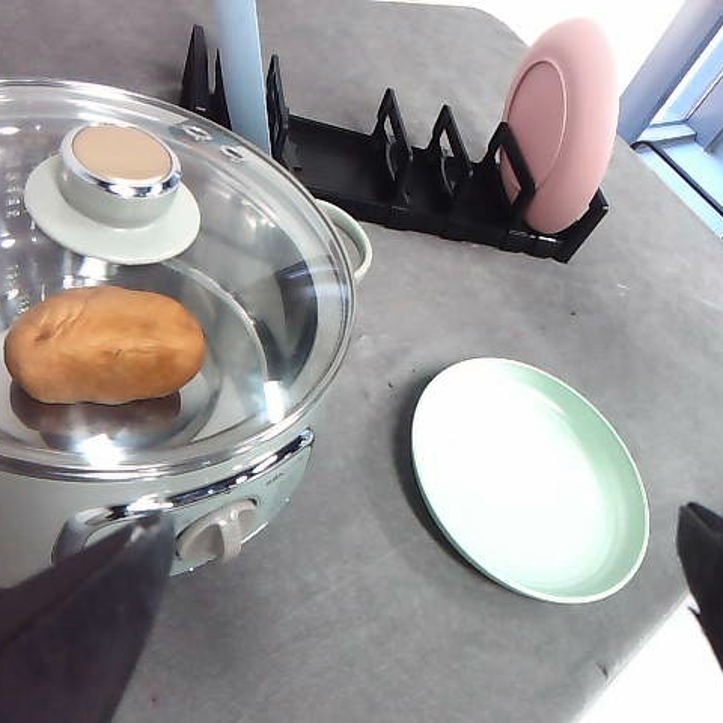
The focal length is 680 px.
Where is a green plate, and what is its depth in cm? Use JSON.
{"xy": [529, 475], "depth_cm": 54.3}
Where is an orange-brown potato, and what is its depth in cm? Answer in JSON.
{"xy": [104, 345], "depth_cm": 34.2}
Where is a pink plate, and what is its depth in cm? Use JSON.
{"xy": [556, 121], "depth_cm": 63.9}
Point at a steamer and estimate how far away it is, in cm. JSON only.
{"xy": [127, 302], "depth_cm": 35.8}
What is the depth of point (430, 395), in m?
0.529
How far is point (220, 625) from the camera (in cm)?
37.8
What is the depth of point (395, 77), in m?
0.857
